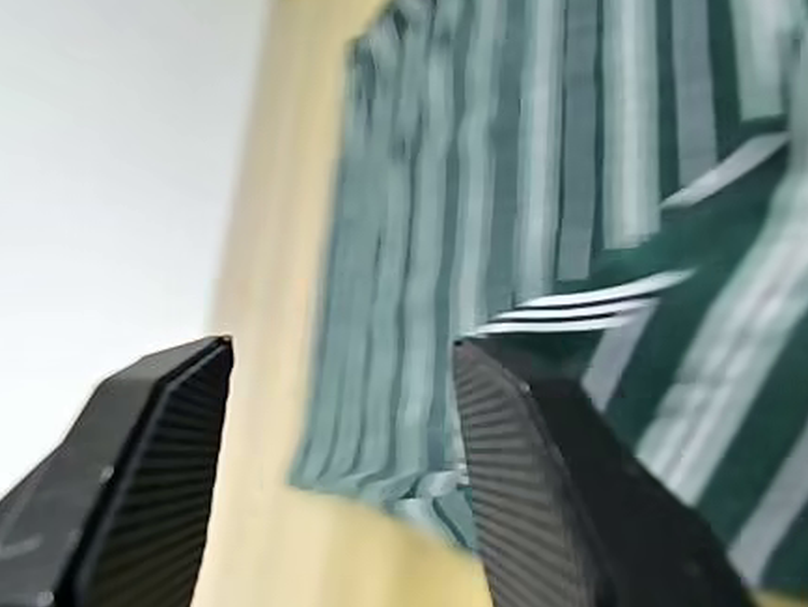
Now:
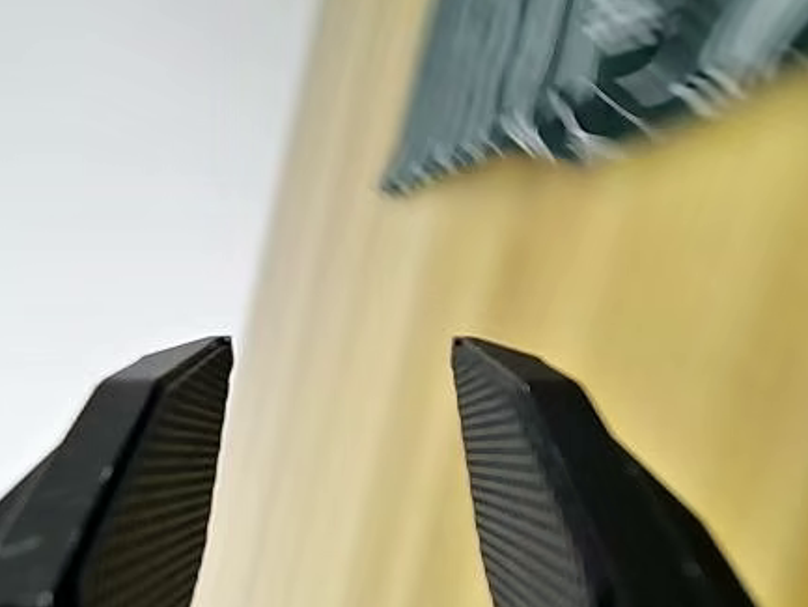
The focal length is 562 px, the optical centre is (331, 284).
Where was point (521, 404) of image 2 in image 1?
on the gripper
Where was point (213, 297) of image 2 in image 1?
hidden
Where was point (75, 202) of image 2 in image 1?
out of view
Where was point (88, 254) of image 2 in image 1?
out of view
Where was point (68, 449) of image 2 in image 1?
on the gripper
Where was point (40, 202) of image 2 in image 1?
out of view
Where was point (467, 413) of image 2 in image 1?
on the gripper
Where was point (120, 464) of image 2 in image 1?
on the gripper
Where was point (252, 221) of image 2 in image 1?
hidden
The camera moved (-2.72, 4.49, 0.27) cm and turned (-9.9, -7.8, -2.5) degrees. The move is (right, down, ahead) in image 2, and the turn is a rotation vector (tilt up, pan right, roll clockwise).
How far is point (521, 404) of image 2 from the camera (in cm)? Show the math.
In image 1: it moves with the camera, so can't triangulate
Depth ≈ 7.2 cm
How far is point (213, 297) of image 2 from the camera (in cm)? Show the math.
In image 1: hidden, so can't triangulate
Depth ≈ 67.7 cm
